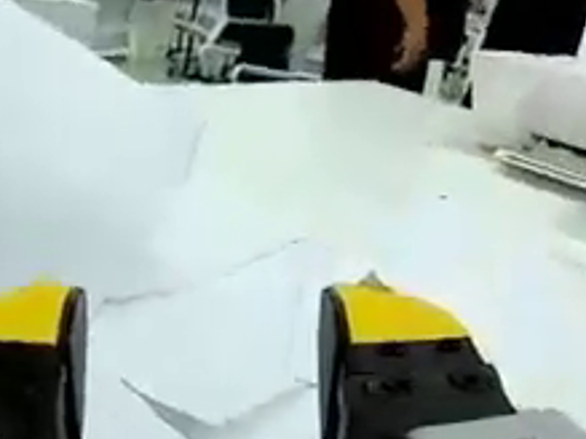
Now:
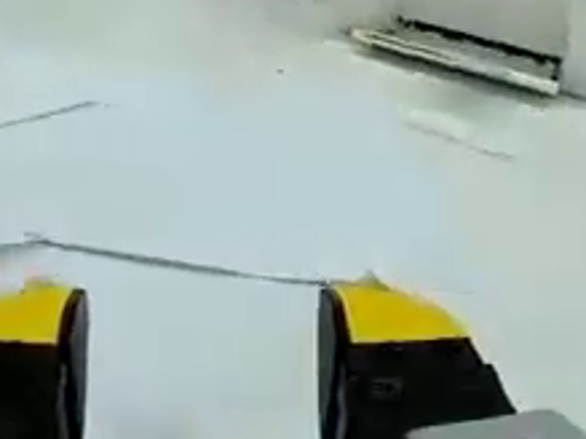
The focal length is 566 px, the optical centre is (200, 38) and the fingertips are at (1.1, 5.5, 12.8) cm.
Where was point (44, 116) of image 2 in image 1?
[263, 256]
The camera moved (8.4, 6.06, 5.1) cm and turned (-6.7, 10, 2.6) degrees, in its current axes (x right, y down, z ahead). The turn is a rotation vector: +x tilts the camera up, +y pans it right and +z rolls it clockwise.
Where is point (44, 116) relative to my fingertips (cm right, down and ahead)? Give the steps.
Match in image 1: (263, 256)
Lens distortion: too large to triangulate
Depth by eye ≈ 34.8 cm
Right of the camera ≈ -10.0 cm
Down from the camera ≈ 5.0 cm
From the fingertips = (right, down, depth) − fingertips = (-10.0, 5.0, 34.8) − (1.1, 5.5, 12.8) = (-11.1, -0.5, 22.0) cm
Between the fingers? no
